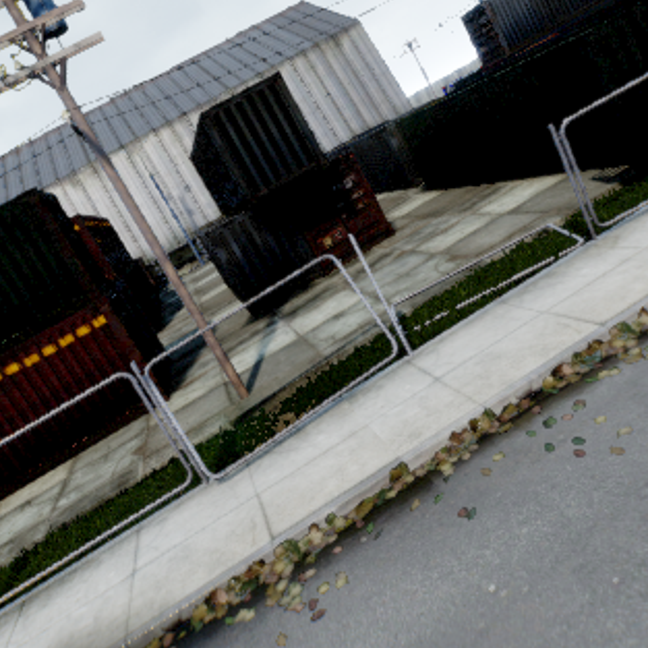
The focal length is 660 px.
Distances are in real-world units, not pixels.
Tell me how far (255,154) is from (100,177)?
38.8m

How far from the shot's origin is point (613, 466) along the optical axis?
246 inches

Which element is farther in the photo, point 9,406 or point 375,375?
point 9,406

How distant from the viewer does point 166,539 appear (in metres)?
9.32

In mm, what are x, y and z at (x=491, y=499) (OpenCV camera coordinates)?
(1652, 1719, 6749)

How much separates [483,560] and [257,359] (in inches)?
404

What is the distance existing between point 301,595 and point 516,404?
332 cm

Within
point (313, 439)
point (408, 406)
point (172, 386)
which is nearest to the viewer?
point (408, 406)

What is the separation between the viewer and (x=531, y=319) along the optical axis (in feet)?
31.7

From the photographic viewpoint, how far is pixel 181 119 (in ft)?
177

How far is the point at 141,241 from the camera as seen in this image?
53007mm

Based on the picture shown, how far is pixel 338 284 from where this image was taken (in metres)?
18.8

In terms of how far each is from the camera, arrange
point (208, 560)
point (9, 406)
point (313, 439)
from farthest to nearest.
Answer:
1. point (9, 406)
2. point (313, 439)
3. point (208, 560)

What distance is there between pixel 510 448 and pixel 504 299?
4119 mm

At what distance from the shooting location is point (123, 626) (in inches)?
308

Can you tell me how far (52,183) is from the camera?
5248 cm

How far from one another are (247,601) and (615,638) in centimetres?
396

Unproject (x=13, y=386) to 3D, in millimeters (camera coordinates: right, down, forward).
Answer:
(-7367, 1420, 15736)

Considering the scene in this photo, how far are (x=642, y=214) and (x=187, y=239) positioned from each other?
4226 cm

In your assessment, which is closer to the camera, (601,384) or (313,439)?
(601,384)

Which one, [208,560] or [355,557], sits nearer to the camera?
[355,557]

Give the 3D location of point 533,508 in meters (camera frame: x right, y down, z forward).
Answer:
(1.93, 1.68, 6.32)

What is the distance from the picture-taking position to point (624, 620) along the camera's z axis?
4.79 metres
